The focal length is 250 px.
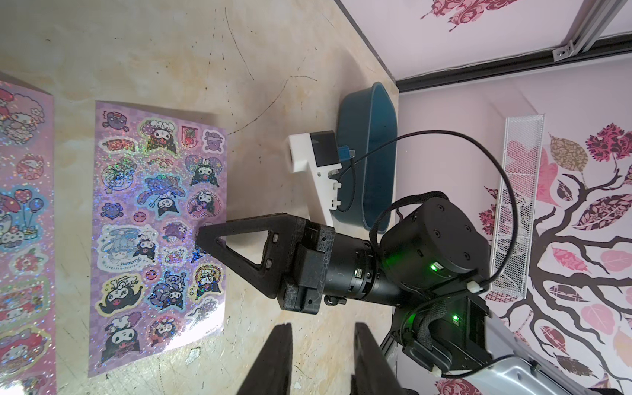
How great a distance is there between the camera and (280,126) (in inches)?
12.26

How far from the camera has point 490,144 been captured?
0.72m

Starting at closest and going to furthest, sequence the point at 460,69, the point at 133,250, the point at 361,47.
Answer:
the point at 133,250 < the point at 361,47 < the point at 460,69

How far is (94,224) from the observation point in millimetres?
161

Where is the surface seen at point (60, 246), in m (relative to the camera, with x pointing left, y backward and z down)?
(0.150, -0.148, 0.027)

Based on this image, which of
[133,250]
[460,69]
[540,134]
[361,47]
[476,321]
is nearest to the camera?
[133,250]

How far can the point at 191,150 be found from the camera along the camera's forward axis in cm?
21.5

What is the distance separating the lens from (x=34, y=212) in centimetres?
13.8

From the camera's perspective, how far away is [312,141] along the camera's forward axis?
0.23 meters

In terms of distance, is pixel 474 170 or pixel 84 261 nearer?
pixel 84 261

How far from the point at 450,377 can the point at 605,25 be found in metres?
0.74

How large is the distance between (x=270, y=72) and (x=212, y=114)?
0.10 m

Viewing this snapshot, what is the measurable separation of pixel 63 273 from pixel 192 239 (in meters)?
0.08

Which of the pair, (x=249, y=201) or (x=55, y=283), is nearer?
(x=55, y=283)

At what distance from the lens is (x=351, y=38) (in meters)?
0.48

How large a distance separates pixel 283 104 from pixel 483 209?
2.252 feet

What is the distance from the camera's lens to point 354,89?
0.49m

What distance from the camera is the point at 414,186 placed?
0.83 meters

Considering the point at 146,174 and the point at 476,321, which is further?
the point at 476,321

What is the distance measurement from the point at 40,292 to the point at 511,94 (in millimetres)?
945

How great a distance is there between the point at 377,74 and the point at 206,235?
0.56m

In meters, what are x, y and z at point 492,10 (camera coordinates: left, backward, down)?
(-0.368, -0.517, -0.365)

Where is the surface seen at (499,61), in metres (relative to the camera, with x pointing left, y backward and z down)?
(-0.511, -0.689, -0.354)
